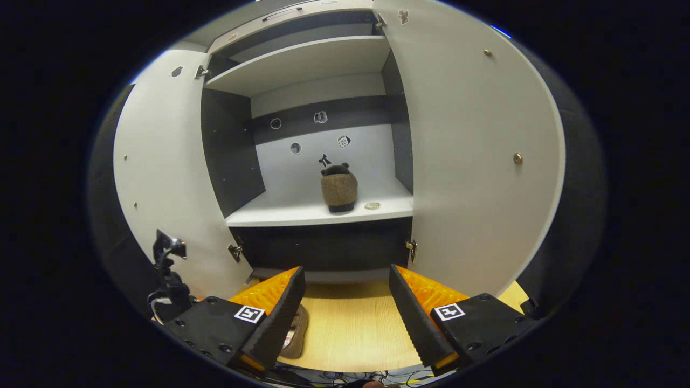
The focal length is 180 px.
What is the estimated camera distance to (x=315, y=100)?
49.9 centimetres

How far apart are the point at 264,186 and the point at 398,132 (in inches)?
20.82

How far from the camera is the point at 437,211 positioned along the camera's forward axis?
235mm

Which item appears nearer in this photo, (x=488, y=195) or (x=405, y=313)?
(x=405, y=313)

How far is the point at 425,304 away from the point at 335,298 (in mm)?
467

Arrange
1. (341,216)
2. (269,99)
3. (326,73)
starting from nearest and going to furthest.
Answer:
(341,216), (326,73), (269,99)

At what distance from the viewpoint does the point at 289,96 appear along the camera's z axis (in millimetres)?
492

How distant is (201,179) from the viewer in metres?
0.29

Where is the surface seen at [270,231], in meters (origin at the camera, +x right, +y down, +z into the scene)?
(-0.290, 0.148, 0.609)

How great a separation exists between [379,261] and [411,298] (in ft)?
1.27

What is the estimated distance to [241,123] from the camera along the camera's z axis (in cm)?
46.6

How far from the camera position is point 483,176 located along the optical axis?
129 mm

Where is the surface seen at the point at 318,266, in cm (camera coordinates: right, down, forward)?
(-7.6, 22.2, 45.4)

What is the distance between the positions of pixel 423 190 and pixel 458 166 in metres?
0.11

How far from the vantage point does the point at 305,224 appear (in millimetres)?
348

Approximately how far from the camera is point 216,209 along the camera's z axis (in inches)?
13.30

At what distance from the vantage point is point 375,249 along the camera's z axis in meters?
0.50

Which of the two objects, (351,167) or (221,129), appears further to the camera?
(351,167)

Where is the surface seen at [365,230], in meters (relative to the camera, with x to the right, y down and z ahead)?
(0.075, 0.136, 0.617)

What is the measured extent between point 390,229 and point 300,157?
0.44 metres

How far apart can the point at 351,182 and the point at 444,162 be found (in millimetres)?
196

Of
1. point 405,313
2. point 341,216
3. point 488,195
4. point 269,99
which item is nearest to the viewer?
point 405,313
